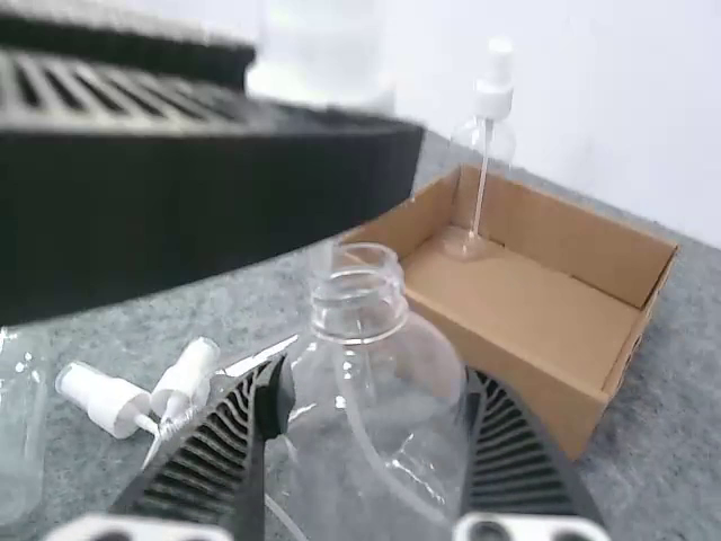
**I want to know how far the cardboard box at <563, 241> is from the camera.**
Close to 353 mm.

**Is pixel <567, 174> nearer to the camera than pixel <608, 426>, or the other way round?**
Pixel <608, 426> is in front.

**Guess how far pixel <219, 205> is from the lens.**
54 mm, roughly.

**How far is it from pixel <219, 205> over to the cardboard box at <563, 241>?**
Estimated: 335 mm.

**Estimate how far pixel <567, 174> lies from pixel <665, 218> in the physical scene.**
I get 90 mm.

